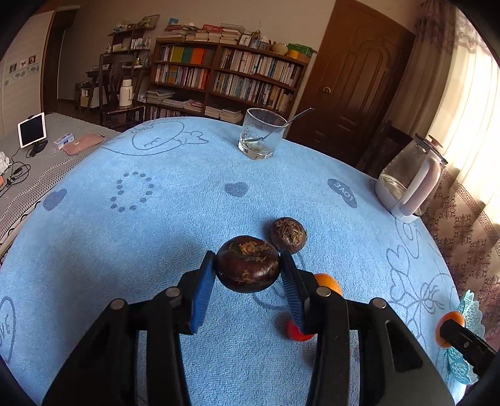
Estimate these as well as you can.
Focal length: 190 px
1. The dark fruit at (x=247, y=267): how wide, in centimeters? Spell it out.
Four centimetres.
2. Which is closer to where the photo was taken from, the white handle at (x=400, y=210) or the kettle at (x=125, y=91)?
The white handle.
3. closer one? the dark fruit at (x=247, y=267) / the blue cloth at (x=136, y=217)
The dark fruit.
